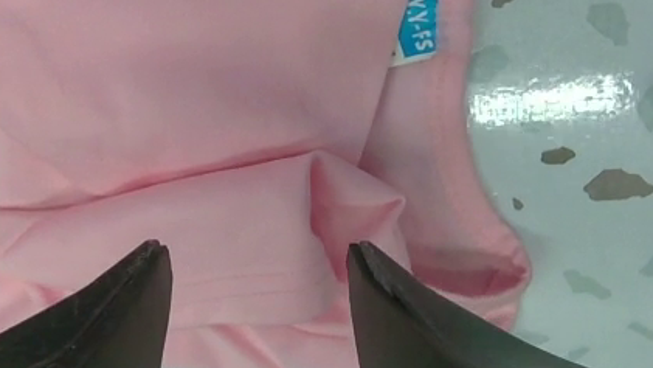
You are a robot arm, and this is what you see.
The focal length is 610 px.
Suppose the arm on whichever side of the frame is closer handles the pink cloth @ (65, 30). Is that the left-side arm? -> Yes.
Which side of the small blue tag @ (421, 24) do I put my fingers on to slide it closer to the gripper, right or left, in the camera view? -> Right.
